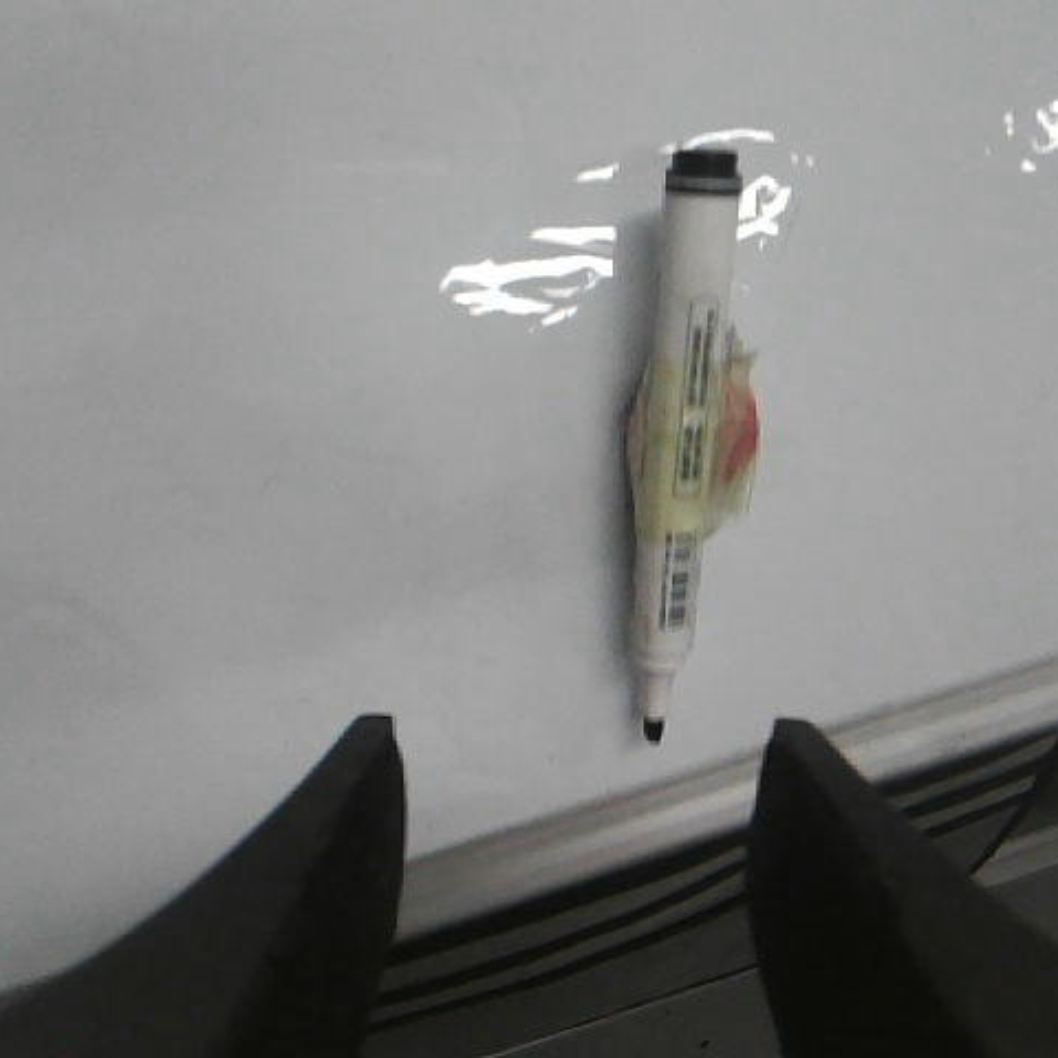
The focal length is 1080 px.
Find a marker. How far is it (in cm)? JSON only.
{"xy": [677, 408], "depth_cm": 21.9}
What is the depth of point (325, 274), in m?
0.225
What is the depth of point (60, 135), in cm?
21.1
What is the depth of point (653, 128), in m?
0.228
